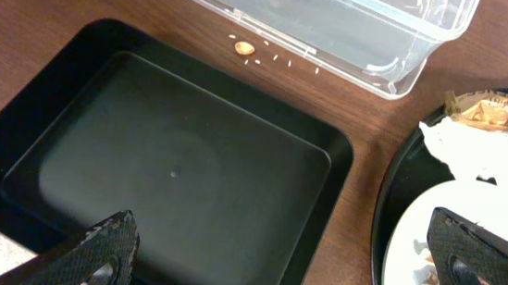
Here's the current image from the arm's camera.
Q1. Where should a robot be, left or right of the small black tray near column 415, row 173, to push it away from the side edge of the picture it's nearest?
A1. right

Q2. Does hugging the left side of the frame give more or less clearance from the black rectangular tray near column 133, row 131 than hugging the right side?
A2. less

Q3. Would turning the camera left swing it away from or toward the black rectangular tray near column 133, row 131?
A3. toward

